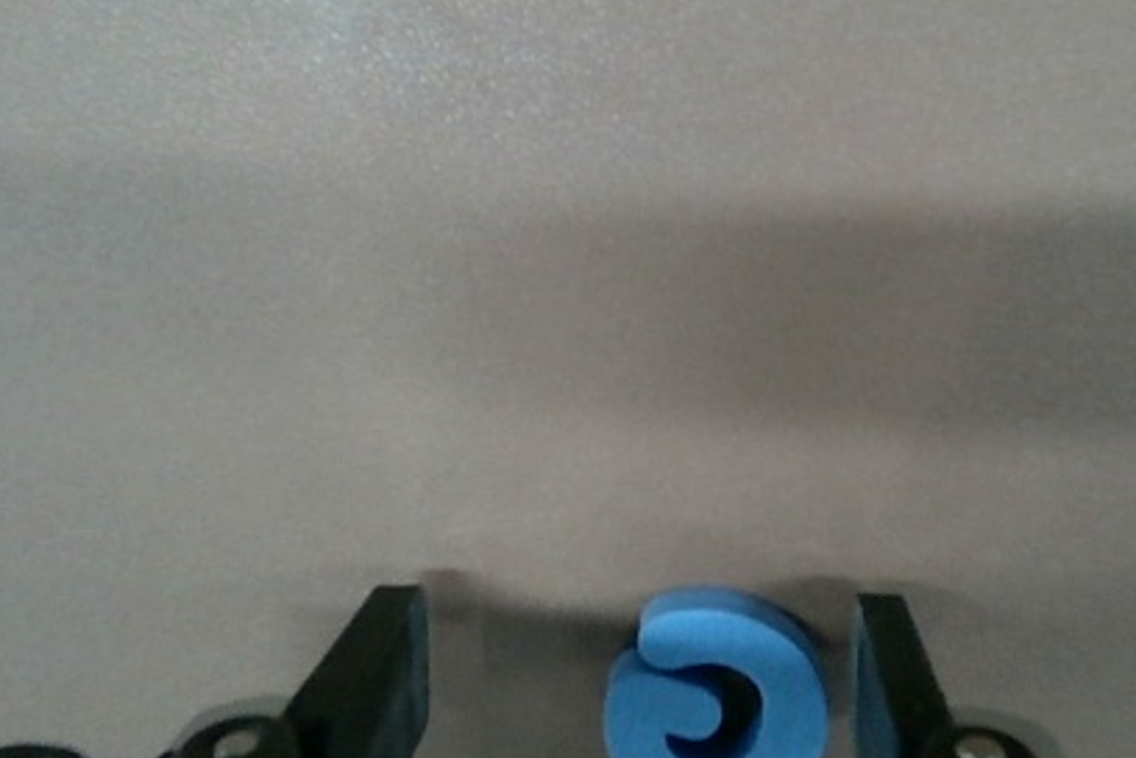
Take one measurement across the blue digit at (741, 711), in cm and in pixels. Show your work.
Physical size ≈ 3.1 cm
Opposite edges: (609, 678), (825, 732)
Size in the image = √((825 − 609)² + (732 − 678)²) = 223 px
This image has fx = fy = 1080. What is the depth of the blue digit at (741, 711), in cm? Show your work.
Distance from the camera = focal length × physical size ÷ size in the image = 1080 × 3.1 ÷ 223 = 15.0 cm
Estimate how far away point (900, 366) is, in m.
0.153
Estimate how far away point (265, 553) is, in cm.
16.0
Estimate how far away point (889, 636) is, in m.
0.142
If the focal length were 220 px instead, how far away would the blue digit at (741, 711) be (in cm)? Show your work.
Distance from the camera = focal length × physical size ÷ size in the image = 220 × 3.1 ÷ 223 = 3.1 cm
